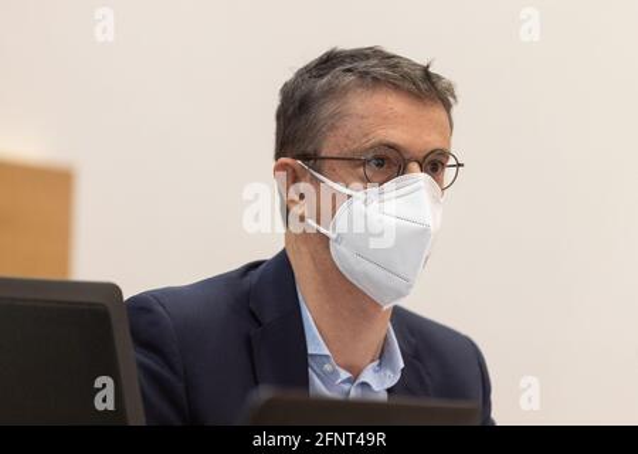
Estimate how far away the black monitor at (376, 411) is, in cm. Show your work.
Edges: (248, 405), (480, 407)
Actual size ≈ 16.2 cm
Apparent size = √((480 - 248)² + (407 - 405)²) = 232 px
Focal length ≈ 3100 px
Distance = focal length × actual size / apparent size = 3100 × 16.2 / 232 = 216.5 cm
